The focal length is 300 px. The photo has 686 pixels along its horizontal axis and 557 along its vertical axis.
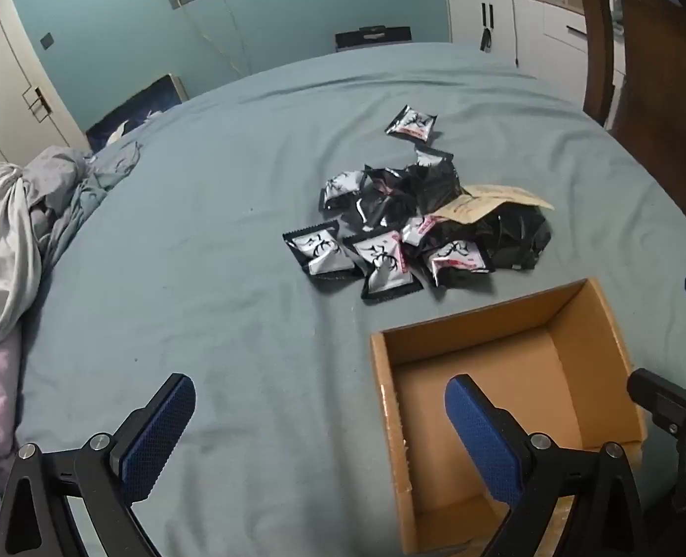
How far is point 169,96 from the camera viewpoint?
1259 millimetres

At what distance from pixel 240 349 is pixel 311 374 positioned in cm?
7.1

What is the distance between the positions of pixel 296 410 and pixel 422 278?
16.0 cm

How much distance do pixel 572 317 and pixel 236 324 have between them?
296mm

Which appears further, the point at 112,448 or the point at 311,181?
the point at 311,181

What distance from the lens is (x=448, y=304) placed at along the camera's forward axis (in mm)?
258

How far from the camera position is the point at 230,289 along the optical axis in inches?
11.65

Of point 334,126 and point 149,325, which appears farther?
point 334,126

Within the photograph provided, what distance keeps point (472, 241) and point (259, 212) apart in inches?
9.61

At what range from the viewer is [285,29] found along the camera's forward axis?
123.5 centimetres

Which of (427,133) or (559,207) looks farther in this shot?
(427,133)

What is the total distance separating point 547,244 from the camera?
0.274m

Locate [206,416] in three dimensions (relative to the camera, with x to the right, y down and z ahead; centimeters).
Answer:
(-11.5, 11.8, 22.3)

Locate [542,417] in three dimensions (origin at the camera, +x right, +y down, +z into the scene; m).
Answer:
(0.166, 0.110, 0.191)

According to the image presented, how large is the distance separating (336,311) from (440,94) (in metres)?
0.478

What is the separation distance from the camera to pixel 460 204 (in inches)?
11.32

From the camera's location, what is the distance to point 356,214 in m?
0.312

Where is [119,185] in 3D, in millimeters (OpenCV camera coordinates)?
(-479, -209, 510)

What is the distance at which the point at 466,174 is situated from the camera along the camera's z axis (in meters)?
0.347

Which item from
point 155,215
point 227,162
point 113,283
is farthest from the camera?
point 227,162

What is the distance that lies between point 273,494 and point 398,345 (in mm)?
148

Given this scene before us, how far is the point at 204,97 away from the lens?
717mm

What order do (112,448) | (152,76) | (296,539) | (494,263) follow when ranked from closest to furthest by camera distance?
(112,448) → (296,539) → (494,263) → (152,76)
